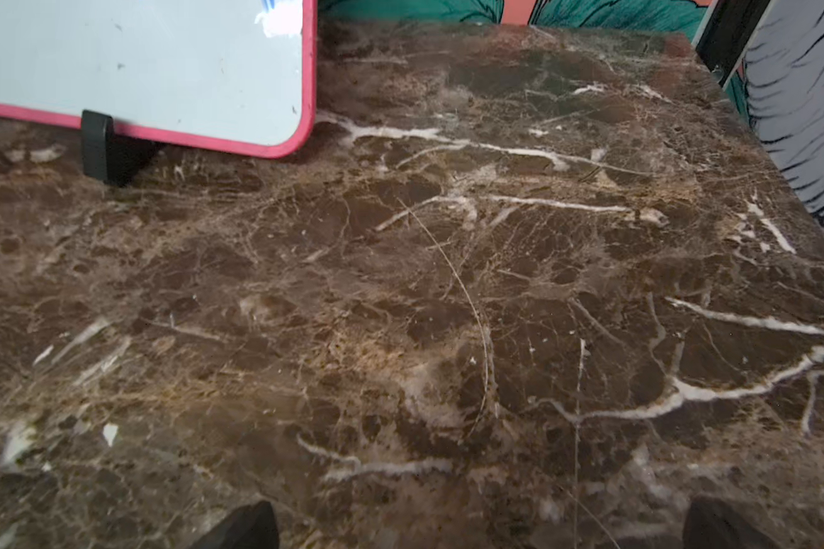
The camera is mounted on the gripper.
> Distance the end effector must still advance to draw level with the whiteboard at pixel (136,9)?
Close to 177mm.
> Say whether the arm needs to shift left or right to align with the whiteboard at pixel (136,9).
Left!
